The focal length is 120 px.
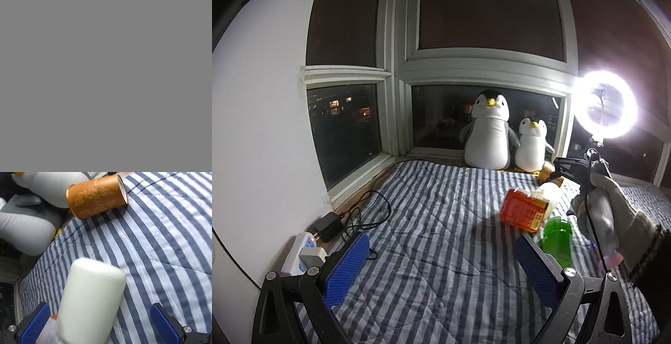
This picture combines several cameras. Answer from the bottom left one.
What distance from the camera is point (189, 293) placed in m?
0.107

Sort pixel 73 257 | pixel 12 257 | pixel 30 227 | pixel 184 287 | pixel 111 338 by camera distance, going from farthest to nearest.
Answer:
pixel 12 257, pixel 30 227, pixel 73 257, pixel 111 338, pixel 184 287

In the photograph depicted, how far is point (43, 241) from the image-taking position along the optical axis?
30.2cm

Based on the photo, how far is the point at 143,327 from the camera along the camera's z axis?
0.128 metres

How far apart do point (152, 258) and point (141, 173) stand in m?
0.171

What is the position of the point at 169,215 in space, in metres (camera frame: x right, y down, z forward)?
(0.089, -0.062, 0.142)

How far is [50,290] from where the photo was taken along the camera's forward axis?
0.895 feet

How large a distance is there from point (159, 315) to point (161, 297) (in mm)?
42

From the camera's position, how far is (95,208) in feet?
0.588

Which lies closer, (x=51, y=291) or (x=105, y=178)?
(x=105, y=178)

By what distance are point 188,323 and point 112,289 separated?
0.335 ft

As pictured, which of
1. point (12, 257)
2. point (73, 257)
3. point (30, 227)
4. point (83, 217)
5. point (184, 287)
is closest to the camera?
point (184, 287)

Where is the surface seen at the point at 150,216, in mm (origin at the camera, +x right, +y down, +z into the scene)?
(65, -63, 160)

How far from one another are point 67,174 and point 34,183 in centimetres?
7.8

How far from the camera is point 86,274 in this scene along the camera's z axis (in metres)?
0.120

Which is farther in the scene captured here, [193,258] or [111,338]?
[111,338]

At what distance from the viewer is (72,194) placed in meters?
0.168

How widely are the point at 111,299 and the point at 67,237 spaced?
0.194 meters

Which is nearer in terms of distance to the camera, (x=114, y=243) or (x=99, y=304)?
(x=99, y=304)

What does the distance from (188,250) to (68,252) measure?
0.745 ft

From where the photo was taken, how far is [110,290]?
0.123 meters

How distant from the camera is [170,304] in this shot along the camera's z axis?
0.117 m

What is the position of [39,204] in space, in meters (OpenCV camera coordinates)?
(-0.178, -0.151, 0.265)
